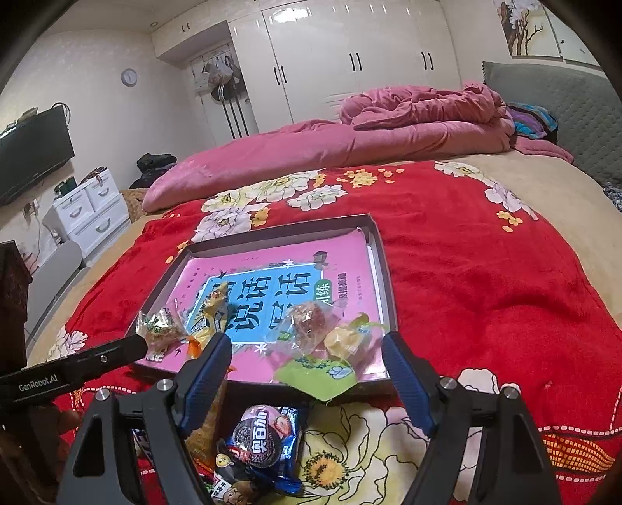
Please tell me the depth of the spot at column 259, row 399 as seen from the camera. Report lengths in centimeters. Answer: 16.6 centimeters
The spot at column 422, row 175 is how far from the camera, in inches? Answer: 16.2 inches
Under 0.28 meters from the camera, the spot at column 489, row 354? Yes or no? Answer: yes
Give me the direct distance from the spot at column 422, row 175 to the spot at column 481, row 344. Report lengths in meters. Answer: 0.365 meters
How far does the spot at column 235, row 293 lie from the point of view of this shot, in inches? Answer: 11.5 inches
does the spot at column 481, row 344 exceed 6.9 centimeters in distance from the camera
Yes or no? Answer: yes
